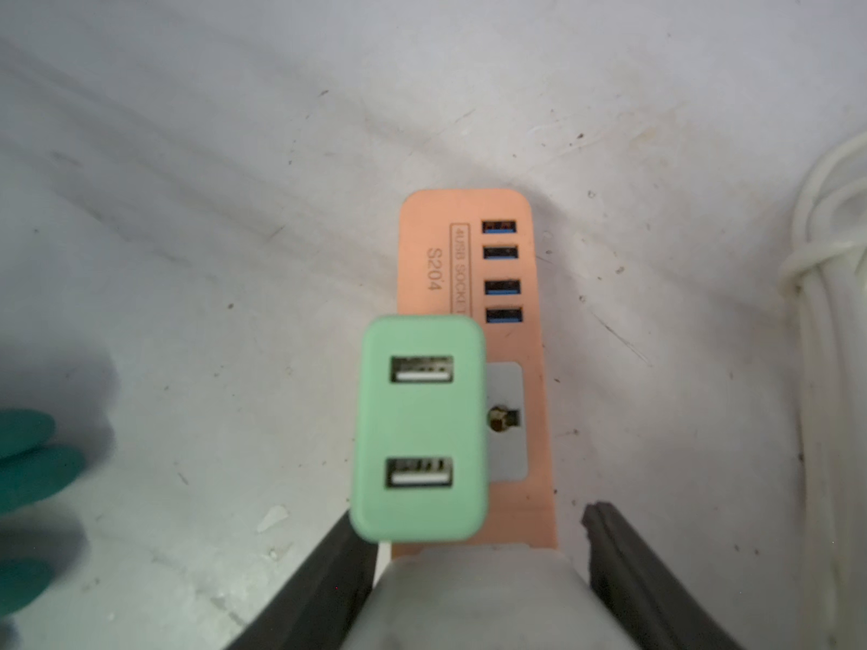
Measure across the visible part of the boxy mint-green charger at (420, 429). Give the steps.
Physical span ≈ 2.5 cm
Edges: (356, 429), (488, 429)
Span in pixels = 488 − 356 = 132 px
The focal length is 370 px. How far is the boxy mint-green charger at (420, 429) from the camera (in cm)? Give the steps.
Distance from the camera = focal length × physical span ÷ span in pixels = 370 × 2.5 ÷ 132 = 7.0 cm
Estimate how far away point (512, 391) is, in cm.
11.2
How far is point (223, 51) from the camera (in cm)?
18.3
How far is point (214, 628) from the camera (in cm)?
12.3
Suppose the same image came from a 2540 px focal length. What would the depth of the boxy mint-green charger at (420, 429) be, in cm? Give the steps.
Distance from the camera = focal length × physical span ÷ span in pixels = 2540 × 2.5 ÷ 132 = 48.1 cm
